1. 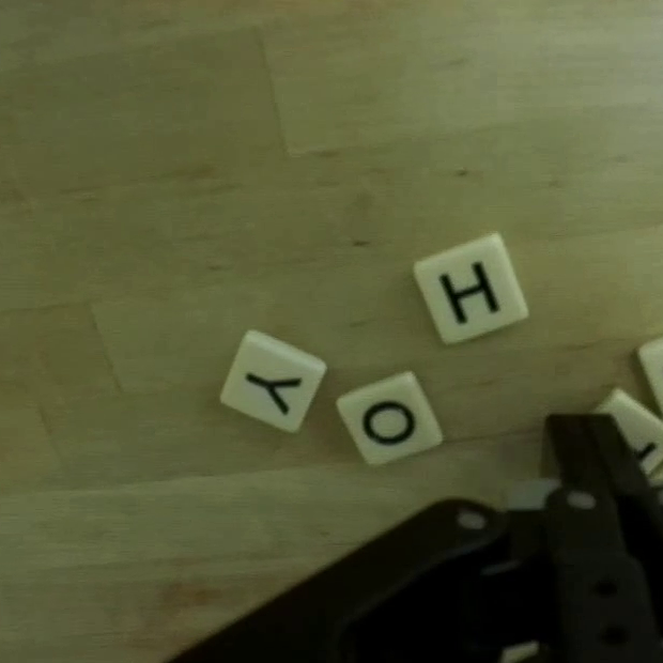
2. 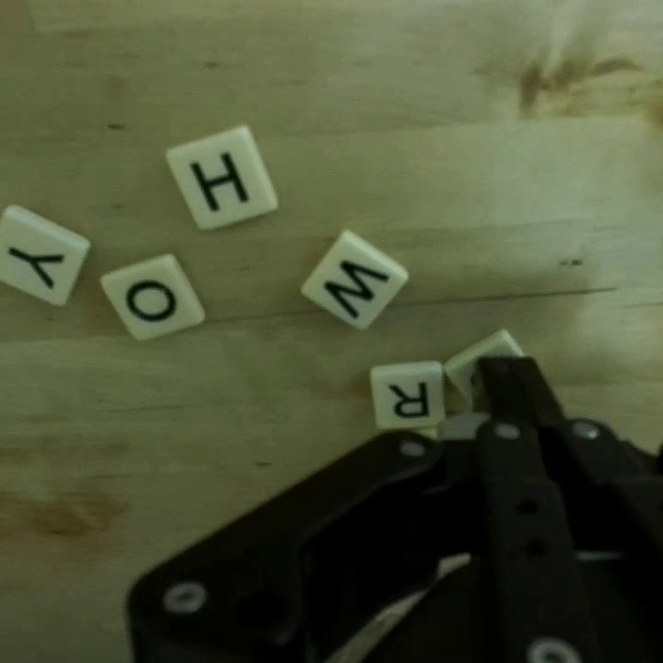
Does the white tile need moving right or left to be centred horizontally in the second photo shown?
right
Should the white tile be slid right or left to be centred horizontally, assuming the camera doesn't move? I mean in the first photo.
left
